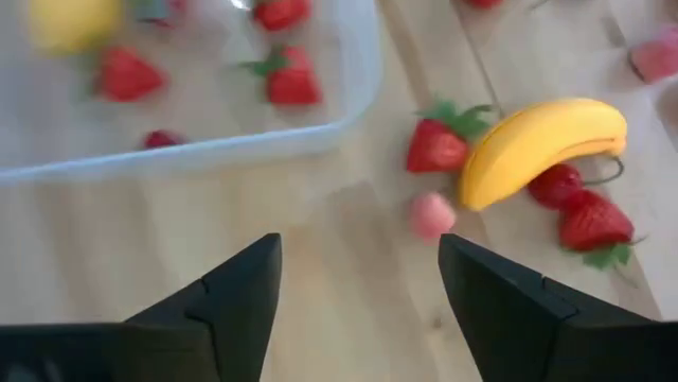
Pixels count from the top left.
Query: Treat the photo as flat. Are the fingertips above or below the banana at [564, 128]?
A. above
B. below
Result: B.
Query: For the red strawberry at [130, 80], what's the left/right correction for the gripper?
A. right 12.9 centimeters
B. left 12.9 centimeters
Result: B.
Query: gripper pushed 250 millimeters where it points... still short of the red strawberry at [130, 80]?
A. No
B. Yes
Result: A.
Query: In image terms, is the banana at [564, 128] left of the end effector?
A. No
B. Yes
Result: A.
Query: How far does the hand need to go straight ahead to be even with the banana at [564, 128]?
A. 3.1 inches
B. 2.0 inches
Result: A.
